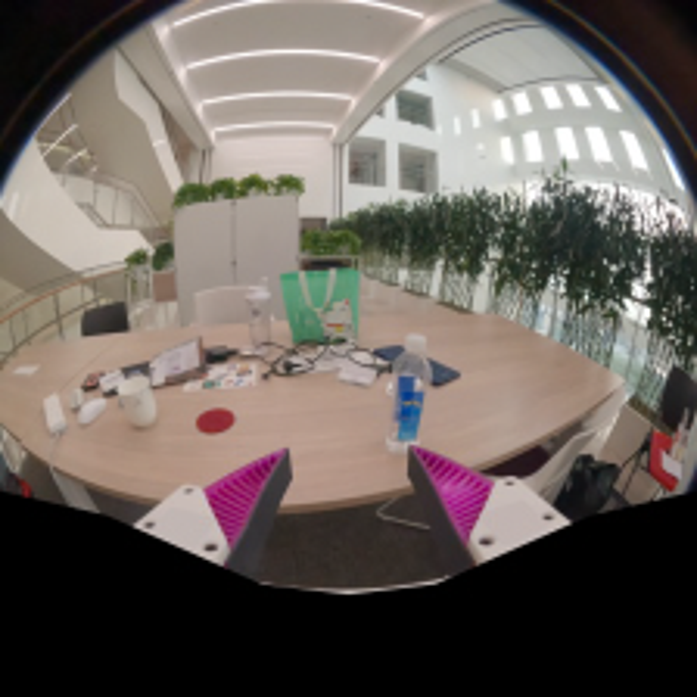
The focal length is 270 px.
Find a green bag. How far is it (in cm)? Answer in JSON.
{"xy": [322, 306], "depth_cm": 90.7}
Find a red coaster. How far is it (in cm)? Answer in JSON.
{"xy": [216, 418], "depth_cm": 51.5}
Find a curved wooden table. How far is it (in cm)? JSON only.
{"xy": [312, 452], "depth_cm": 44.6}
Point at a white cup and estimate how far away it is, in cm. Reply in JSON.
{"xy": [138, 406], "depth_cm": 41.5}
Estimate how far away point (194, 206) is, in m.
2.448
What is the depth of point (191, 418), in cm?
50.4
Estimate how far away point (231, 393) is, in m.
0.619
